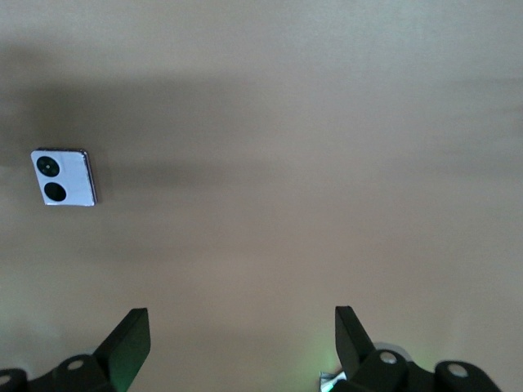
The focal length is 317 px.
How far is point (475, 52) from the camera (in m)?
0.391
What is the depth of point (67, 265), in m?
0.540
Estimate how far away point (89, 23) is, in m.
0.384
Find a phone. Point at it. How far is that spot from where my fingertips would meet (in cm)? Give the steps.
Where the fingertips would meet: at (242, 312), depth ≈ 16.4 cm
Phone: at (65, 176), depth ≈ 45.1 cm
Forward = object depth - fingertip depth = 45.1 - 16.4 = 28.7 cm
Right of the fingertips ≈ -27.5 cm
Down from the fingertips ≈ -8.9 cm
Straight-line distance = √(forward² + right² + down²) = √(28.7² + (-27.5)² + (-8.9)²) = 40.7 cm
